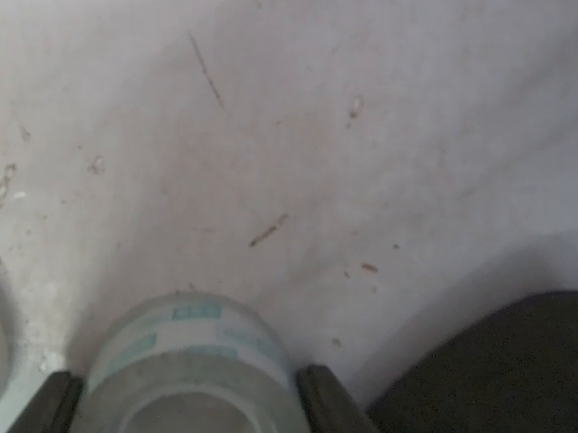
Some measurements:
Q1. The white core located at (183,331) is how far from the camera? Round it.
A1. 0.08 m.

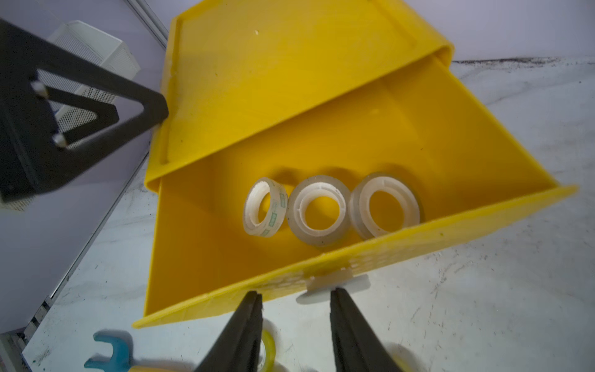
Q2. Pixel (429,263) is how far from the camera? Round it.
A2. 0.25 m.

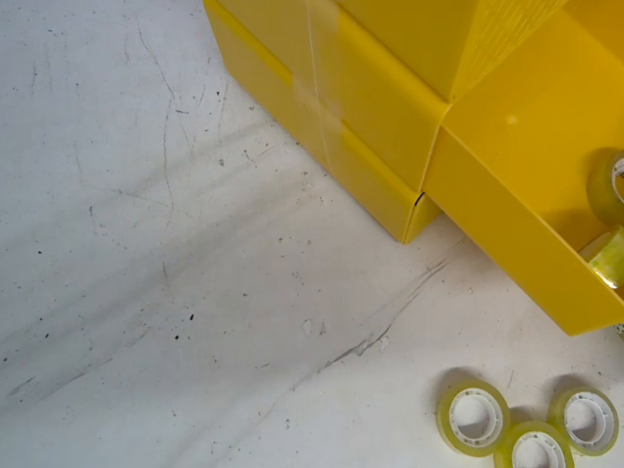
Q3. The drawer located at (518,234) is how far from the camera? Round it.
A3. 0.19 m.

